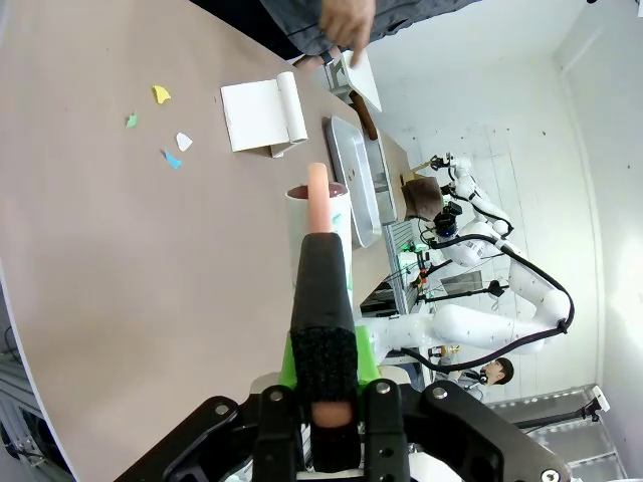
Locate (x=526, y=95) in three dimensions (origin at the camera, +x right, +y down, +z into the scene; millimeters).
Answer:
(2173, -1796, 3296)

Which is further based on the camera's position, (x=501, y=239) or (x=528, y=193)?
(x=528, y=193)

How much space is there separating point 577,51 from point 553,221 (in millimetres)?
1832

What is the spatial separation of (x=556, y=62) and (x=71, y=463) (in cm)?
455.2

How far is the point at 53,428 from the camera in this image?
199mm

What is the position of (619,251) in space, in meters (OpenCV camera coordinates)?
(2.725, -0.076, 2.640)

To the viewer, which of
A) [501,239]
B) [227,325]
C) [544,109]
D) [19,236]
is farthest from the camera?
[544,109]

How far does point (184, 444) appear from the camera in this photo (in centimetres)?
8.4

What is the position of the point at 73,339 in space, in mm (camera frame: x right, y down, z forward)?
(-206, 65, 238)

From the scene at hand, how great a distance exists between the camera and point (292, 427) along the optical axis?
93 mm

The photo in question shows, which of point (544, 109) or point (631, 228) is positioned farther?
point (544, 109)

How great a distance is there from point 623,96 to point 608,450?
3.301 metres

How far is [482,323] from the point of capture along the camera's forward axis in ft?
3.410

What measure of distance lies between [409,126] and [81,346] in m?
4.298

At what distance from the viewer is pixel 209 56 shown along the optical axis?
45.9cm

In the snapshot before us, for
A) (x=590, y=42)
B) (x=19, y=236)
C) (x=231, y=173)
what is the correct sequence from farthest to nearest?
(x=590, y=42) → (x=231, y=173) → (x=19, y=236)

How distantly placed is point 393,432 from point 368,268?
0.966 meters

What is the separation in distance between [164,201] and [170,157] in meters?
0.056

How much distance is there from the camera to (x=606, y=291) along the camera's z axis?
3.028 metres

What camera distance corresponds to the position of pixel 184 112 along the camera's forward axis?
404 mm

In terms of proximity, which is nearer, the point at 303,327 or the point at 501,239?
the point at 303,327

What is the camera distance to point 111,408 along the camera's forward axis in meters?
0.256

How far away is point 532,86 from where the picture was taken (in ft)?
10.609
